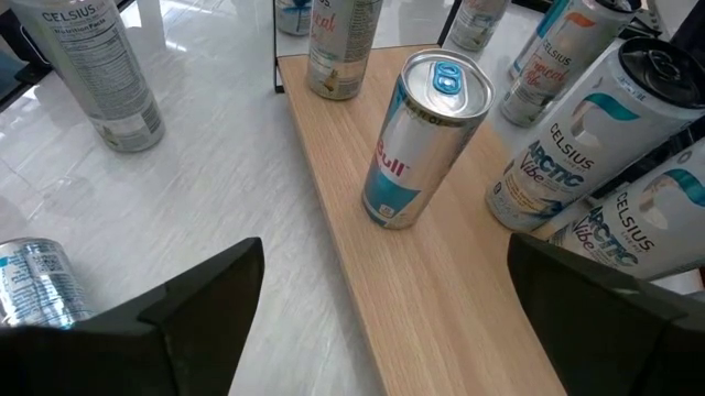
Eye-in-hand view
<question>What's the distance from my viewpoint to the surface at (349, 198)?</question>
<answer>About 0.302 m from the camera.</answer>
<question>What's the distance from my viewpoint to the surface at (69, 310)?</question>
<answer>About 0.230 m from the camera.</answer>
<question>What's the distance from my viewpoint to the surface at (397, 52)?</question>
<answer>About 0.405 m from the camera.</answer>
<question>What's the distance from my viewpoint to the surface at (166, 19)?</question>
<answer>About 0.443 m from the camera.</answer>
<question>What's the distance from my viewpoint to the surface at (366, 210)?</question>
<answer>About 0.293 m from the camera.</answer>
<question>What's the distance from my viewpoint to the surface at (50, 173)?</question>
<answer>About 0.317 m from the camera.</answer>
